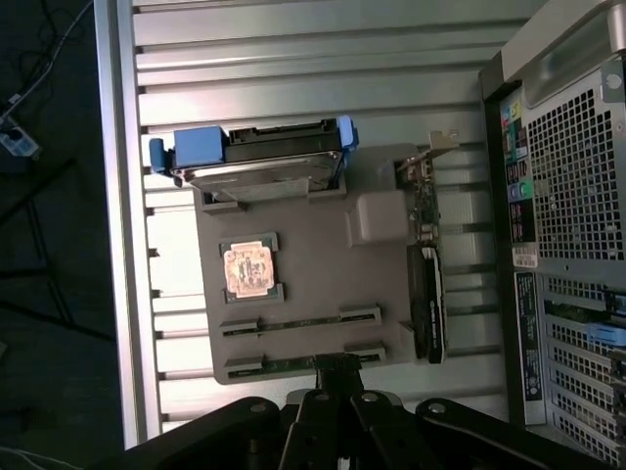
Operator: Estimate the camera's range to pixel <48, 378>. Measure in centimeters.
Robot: Maybe 120.0 centimeters.
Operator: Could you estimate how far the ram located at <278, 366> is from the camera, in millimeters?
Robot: The ram located at <278, 366> sits about 352 millimeters away.
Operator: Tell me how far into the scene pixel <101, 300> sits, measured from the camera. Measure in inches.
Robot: I'd estimate 46.9 inches.
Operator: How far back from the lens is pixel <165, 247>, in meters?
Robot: Approximately 0.370 meters.
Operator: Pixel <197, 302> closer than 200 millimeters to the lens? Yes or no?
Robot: no
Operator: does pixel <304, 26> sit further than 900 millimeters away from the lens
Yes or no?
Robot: no
